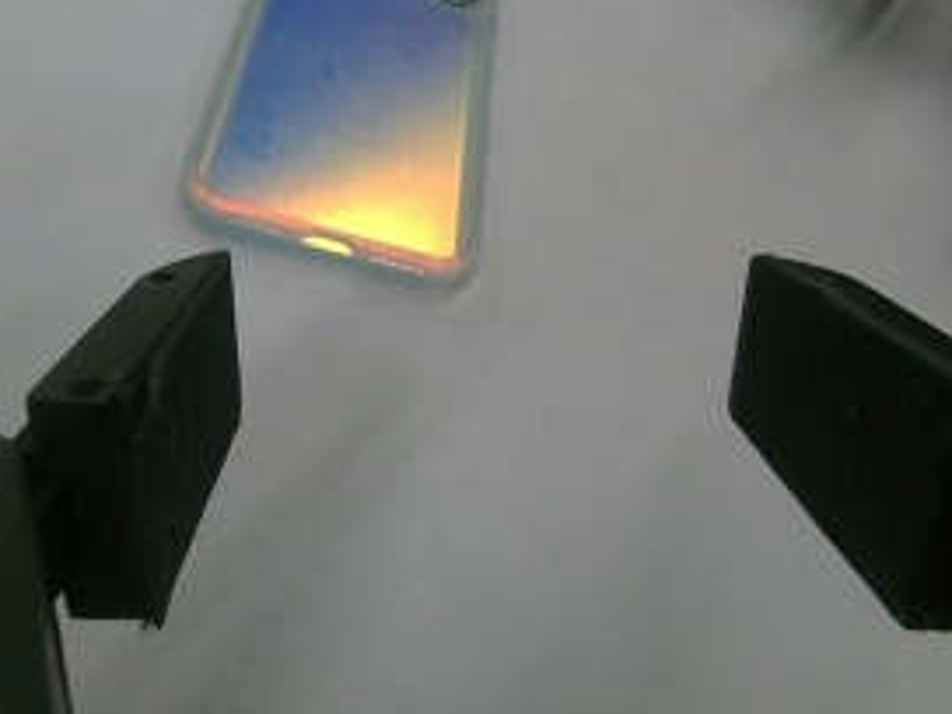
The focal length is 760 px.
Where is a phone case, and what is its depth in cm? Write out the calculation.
Position in the image: (341, 141)
Opposite edges: (234, 40), (484, 105)
Size in the image = sqrt((484 - 234)^2 + (105 - 40)^2) = 258 px
Physical size ≈ 7.6 cm
Distance = focal length * physical size / size in the image = 760 * 7.6 / 258 = 22.4 cm
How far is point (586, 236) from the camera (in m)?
0.21
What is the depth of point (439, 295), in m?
0.19
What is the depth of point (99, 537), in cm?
7.1
